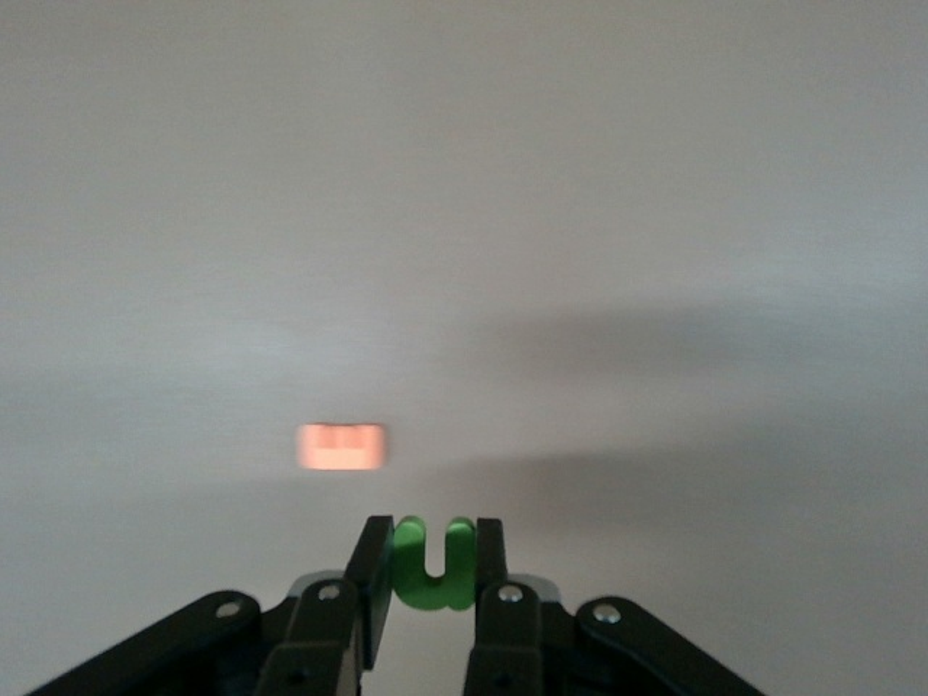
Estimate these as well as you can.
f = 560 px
I'd like the real length of the blurred orange letter located at <344, 445>, please. About 4.3 centimeters
Estimate the blurred orange letter located at <344, 445>'s real width, not how big it looks in the image. About 2.0 centimeters
Which of the small green U-shaped letter located at <432, 593> and the blurred orange letter located at <344, 445> is at the greater distance from the camera? The blurred orange letter
